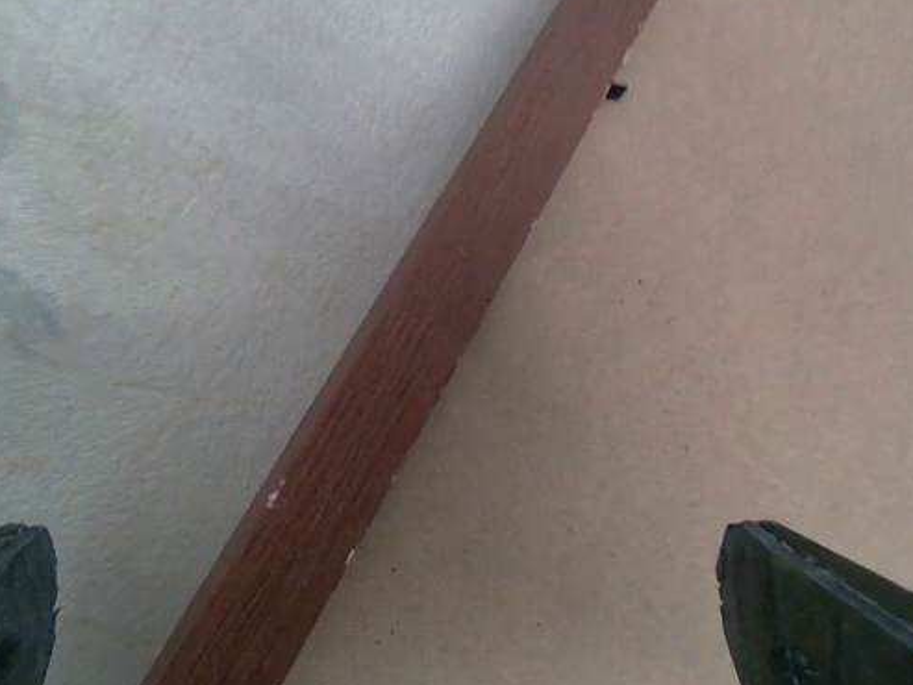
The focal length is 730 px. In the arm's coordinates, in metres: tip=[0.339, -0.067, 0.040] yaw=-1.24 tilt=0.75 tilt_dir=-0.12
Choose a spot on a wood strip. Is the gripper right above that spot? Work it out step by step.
Wood strip: at (228, 656)
Going straight down, the gripper lands at: (336, 551)
Gap right in the picture ≈ -0.018 m
Gap up in the picture ≈ -0.014 m
Picture right, in the arm's axes = (cos(yaw), sin(yaw)) = (cos(-1.24), sin(-1.24)) = (0.325, -0.946)
Picture up, in the arm's axes = (-sin(yaw), cos(yaw)) = (0.946, 0.325)
Move = gap right · picture right + gap up · picture up = -0.018 · (0.325, -0.946) + (-0.014) · (0.946, 0.325) = (-0.019, 0.012) m
New position = tip + move = (0.339, -0.067) + (-0.019, 0.012) = (0.320, -0.055) m
Distance to move = √((-0.019)² + 0.012²) = 0.022 m
Lined up (within 0.02 m)? 0.022 ≥ 0.02, so no
